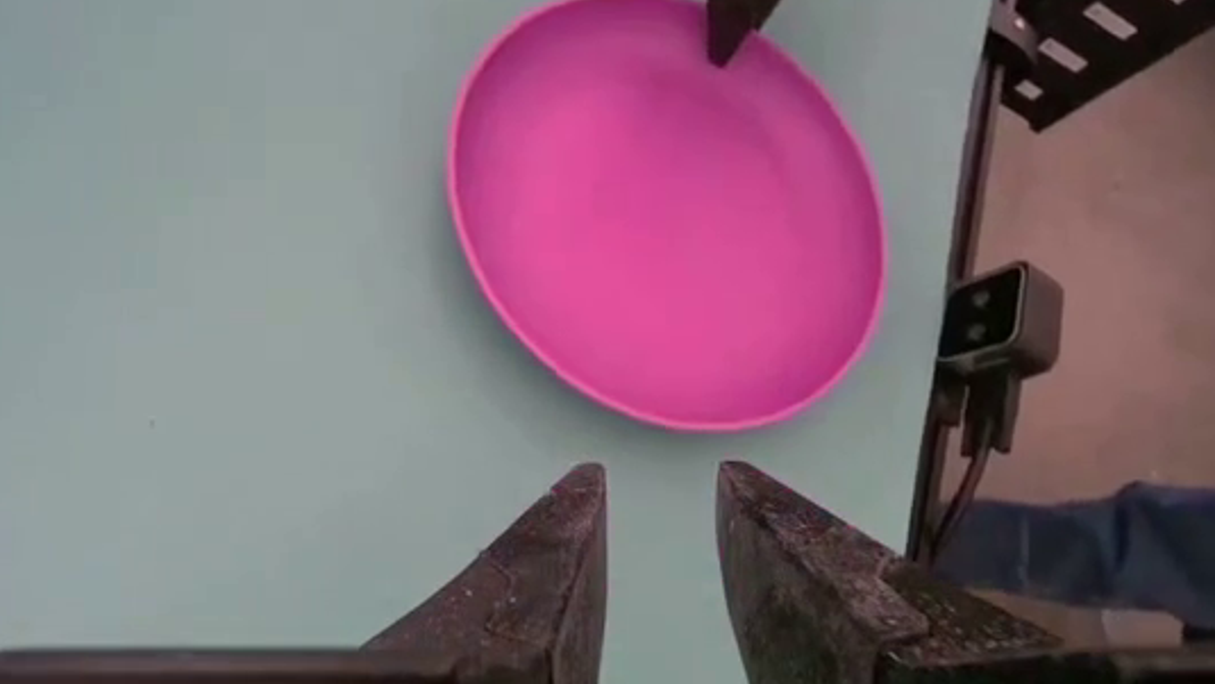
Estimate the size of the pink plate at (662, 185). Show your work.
Physical span ≈ 19.1 cm
Edge pixels: (497, 40), (837, 381)
Span in the image = √((837 − 497)² + (381 − 40)²) = 482 px
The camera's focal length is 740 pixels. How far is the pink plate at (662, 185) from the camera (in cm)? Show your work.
Depth = focal length × physical span ÷ span in the image = 740 × 19.1 ÷ 482 = 29.3 cm
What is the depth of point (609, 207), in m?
0.305
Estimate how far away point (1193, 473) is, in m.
1.498
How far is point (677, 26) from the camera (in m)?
0.328
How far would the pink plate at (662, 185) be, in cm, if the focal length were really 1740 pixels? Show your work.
Depth = focal length × physical span ÷ span in the image = 1740 × 19.1 ÷ 482 = 69.0 cm
